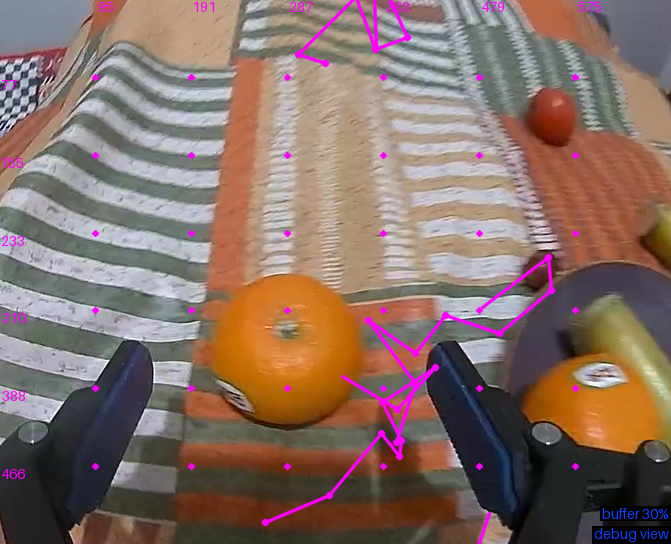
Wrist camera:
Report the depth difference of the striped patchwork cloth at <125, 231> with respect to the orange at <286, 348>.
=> 5.0 cm
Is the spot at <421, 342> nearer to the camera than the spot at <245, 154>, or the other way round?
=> The spot at <421, 342>
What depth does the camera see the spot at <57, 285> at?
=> 17.2 cm
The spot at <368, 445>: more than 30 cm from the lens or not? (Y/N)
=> N
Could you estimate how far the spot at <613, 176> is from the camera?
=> 28.8 cm
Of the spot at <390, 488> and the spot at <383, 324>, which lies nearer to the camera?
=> The spot at <390, 488>
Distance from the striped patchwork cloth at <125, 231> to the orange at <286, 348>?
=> 11.6 cm
